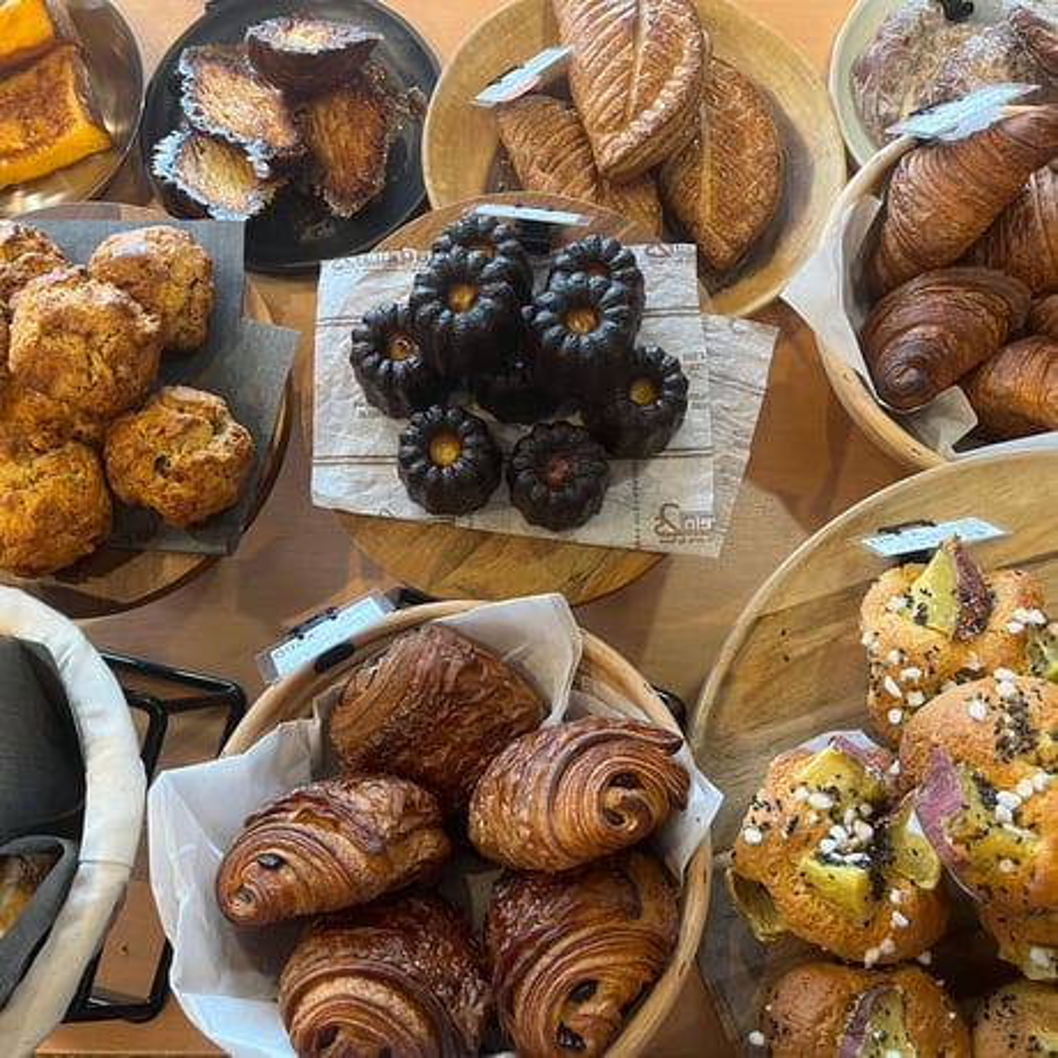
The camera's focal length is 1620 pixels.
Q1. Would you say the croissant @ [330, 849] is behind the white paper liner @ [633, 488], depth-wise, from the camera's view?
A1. no

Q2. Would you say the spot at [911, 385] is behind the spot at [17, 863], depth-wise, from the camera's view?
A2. yes

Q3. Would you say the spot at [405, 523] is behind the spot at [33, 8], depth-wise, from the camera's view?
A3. no

